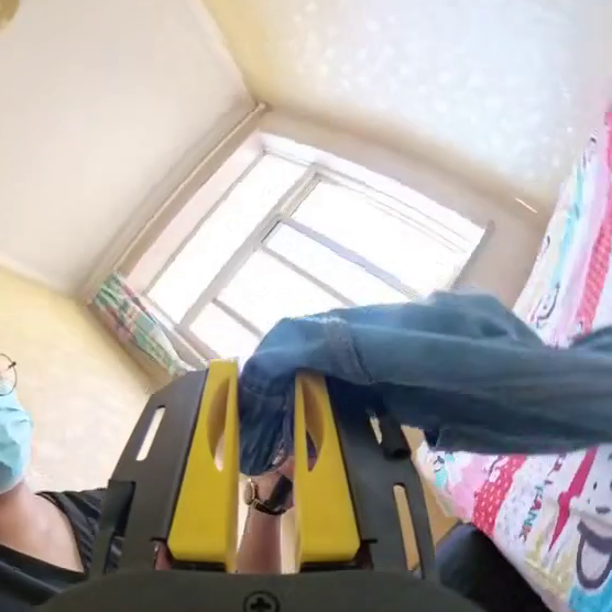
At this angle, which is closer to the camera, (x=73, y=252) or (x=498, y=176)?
(x=498, y=176)

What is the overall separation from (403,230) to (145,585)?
2.194m

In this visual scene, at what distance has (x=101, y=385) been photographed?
1.254 metres

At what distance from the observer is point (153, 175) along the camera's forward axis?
2262 mm

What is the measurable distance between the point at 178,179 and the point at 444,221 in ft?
6.585

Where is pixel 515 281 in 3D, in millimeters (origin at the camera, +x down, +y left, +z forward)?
(-180, -1144, 1519)

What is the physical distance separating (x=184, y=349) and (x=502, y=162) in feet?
7.303

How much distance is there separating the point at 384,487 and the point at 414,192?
2.080 metres

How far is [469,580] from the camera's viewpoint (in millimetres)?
296

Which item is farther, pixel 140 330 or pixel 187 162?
pixel 187 162

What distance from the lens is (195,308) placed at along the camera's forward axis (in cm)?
213.8

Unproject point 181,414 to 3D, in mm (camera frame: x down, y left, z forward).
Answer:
(31, 36, 81)

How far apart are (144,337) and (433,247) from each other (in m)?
1.936

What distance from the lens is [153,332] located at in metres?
1.767

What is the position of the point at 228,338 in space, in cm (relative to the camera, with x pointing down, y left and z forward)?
(20.7, 51.0, 199.3)

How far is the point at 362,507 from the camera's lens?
6.0 cm

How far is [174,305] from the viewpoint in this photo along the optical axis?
2253 millimetres

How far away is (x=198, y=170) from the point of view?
2315 mm

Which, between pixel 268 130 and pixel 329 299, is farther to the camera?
pixel 268 130

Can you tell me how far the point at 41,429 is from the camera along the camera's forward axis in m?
0.720

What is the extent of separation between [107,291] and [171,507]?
2.447 metres
